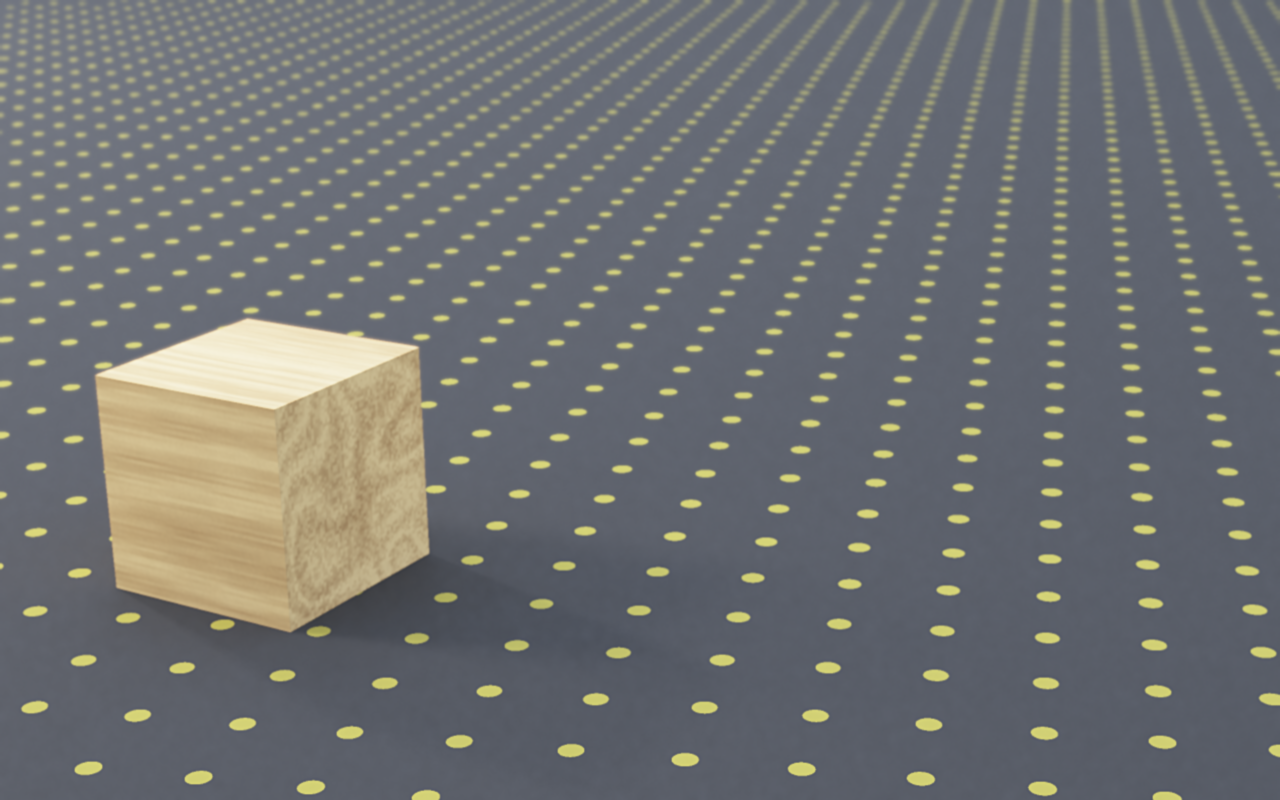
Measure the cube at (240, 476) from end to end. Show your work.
Actual size ≈ 5.7 cm
Endpoints: (106, 483), (424, 467)
Apparent size = √((424 − 106)² + (483 − 467)²) = 318 px
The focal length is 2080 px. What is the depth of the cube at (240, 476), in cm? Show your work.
Depth = focal length × actual size ÷ apparent size = 2080 × 5.7 ÷ 318 = 37.3 cm
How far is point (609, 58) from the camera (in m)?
0.97
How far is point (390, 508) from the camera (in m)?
0.38
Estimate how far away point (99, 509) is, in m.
0.42
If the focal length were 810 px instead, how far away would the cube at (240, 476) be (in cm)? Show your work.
Depth = focal length × actual size ÷ apparent size = 810 × 5.7 ÷ 318 = 14.5 cm
